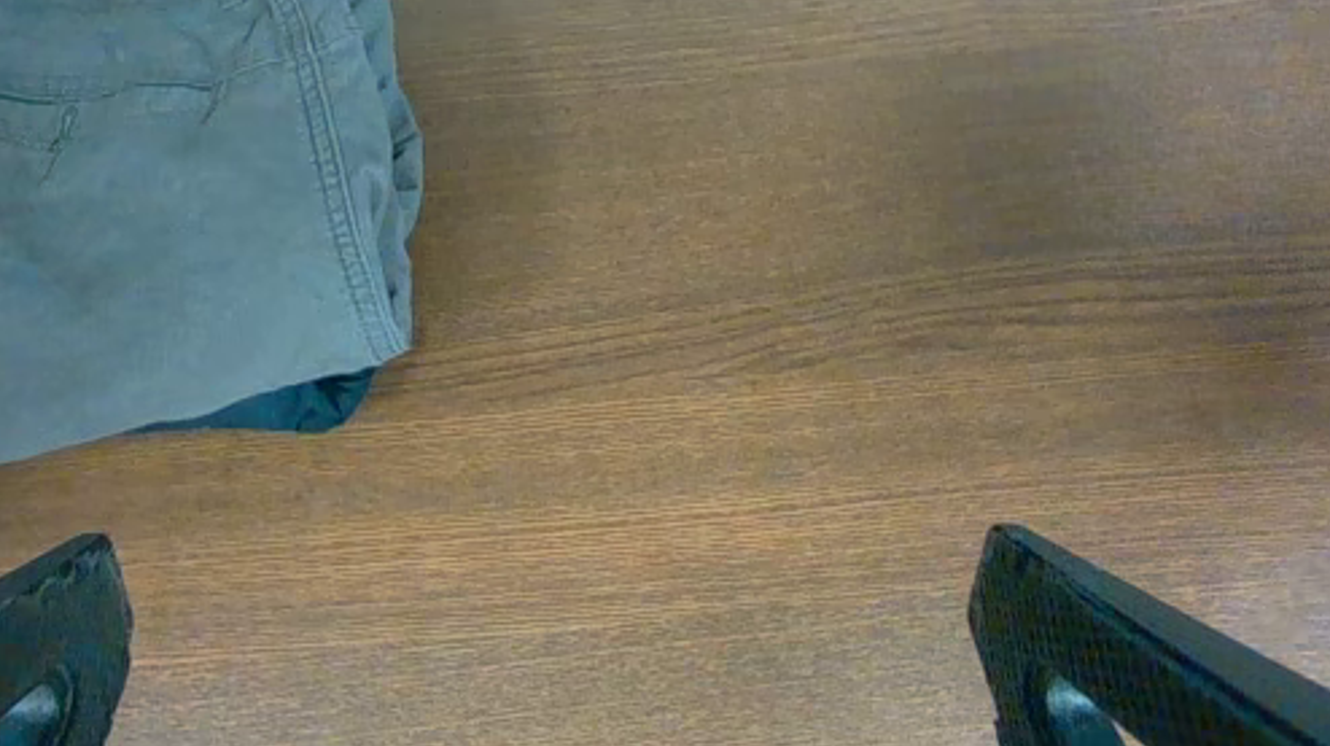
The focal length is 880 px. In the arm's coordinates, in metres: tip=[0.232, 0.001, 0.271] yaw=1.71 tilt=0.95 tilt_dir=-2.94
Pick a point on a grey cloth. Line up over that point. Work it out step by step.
Grey cloth: pixel (114, 195)
Spot straight below the gripper: (612, 688)
Offset right in the image: about -0.196 m
Offset up in the image: about 0.177 m
Image right, in the arm's axes = (cos(yaw), sin(yaw)) = (cos(1.71), sin(1.71)) = (-0.139, 0.990)
Image up, in the arm's axes = (-sin(yaw), cos(yaw)) = (-0.990, -0.139)
Move = offset right * image right + offset up * image up = -0.196 * (-0.139, 0.990) + 0.177 * (-0.990, -0.139) = (-0.148, -0.219) m
New position = tip + move = (0.232, 0.001) + (-0.148, -0.219) = (0.084, -0.218) m
Distance to move = sqrt((-0.148)^2 + (-0.219)^2) = 0.264 m
Lined up before moving (within 0.02 m)? 0.264 >= 0.02, so no
